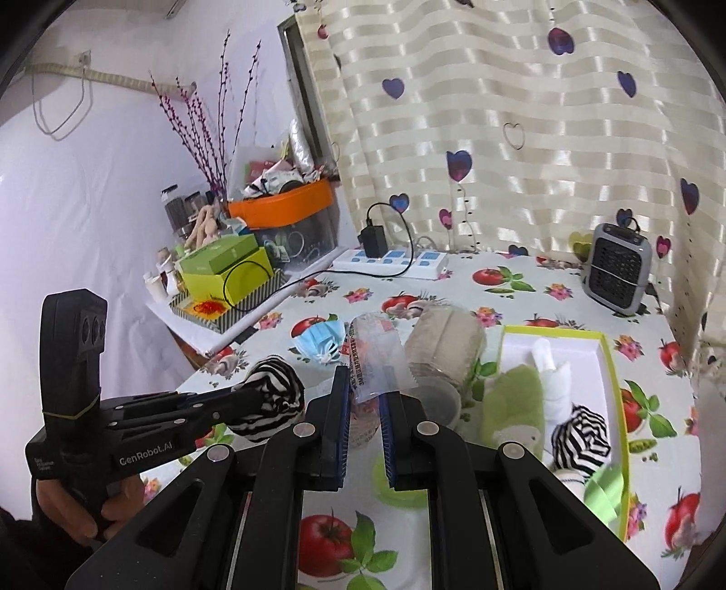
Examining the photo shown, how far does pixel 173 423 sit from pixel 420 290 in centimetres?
46.0

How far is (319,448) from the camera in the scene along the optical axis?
0.073 m

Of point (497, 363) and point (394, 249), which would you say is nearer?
point (497, 363)

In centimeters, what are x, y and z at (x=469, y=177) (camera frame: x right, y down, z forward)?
(21.5, -25.2, 48.2)

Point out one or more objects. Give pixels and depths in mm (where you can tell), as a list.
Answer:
- white rolled cloth [554,368]
- clear sealed packet [377,354]
- green-rimmed box [613,377]
- empty plastic cup [438,400]: 236 mm

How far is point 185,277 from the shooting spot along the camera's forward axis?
69.0 centimetres

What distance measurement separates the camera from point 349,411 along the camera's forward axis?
92 millimetres

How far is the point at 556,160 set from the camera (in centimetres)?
37.1

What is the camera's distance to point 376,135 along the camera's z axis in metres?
0.535

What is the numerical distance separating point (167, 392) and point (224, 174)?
84.6 cm

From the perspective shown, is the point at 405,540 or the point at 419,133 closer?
the point at 405,540

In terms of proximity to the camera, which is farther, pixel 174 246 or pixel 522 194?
pixel 174 246

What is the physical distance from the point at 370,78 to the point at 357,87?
3.9 centimetres

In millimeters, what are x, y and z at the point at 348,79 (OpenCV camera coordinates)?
(-27, -495, 465)

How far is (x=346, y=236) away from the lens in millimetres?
800

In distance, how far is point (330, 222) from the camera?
79.1 cm

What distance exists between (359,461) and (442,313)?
0.195 meters

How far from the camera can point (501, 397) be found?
0.725 feet
